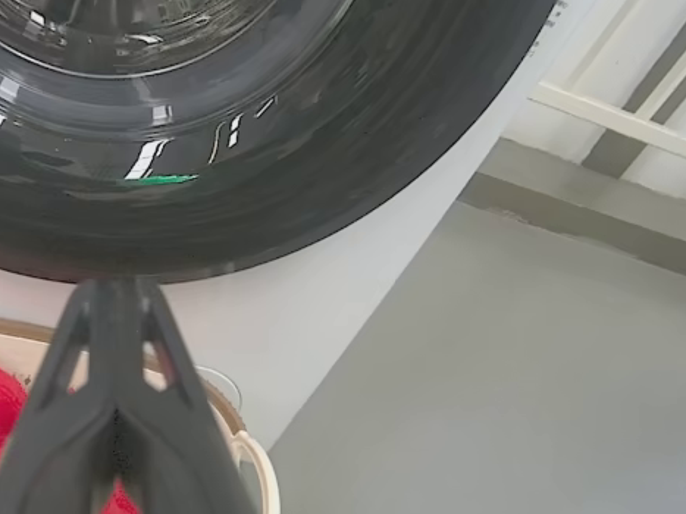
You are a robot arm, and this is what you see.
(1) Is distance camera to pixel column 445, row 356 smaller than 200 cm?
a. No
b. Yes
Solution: b. Yes
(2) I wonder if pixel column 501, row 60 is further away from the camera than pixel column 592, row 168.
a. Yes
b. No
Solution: b. No
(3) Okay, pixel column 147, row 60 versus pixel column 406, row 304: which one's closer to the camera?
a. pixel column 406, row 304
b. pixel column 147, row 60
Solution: b. pixel column 147, row 60
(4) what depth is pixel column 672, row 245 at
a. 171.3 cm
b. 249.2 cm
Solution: a. 171.3 cm
